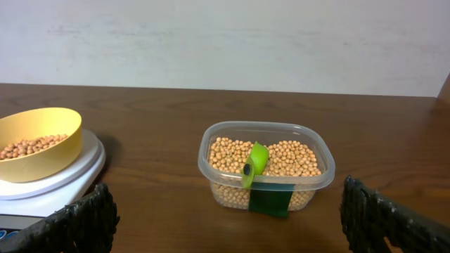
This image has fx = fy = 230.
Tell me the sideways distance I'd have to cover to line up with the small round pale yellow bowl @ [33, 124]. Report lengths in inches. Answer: Something like 10.7 in to the left.
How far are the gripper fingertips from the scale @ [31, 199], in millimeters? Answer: Looks like 289 mm.
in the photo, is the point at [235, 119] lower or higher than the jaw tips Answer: The point at [235, 119] is higher in the photo.
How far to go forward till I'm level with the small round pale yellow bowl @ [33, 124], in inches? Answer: 8.7 in.
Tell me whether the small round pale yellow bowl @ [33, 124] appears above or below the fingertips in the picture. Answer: In the picture, the small round pale yellow bowl @ [33, 124] is above the fingertips.
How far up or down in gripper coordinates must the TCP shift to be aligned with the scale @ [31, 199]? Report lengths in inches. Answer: You'd move 4.7 in down.
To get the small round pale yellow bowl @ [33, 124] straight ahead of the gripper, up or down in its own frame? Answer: Shift down.
